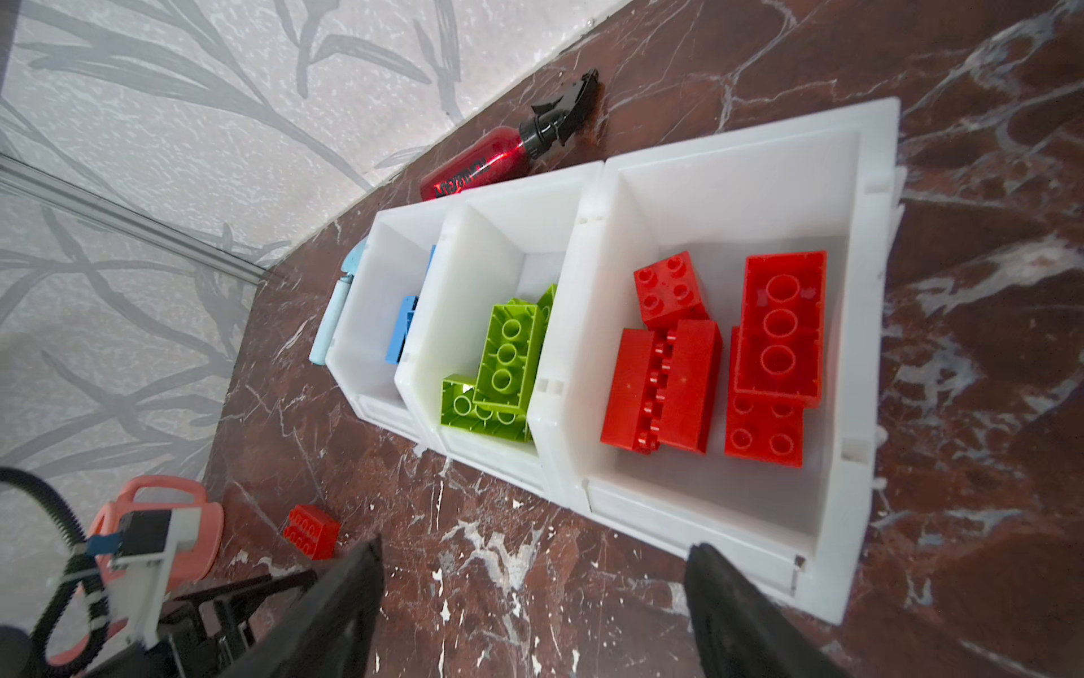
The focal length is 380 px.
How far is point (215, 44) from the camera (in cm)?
44.1
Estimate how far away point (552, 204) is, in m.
0.253
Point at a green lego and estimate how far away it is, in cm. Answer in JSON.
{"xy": [460, 415], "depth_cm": 27.6}
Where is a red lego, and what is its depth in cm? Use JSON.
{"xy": [668, 288], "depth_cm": 21.0}
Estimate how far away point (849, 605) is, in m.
0.163
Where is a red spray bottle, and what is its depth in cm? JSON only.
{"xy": [498, 159], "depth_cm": 34.9}
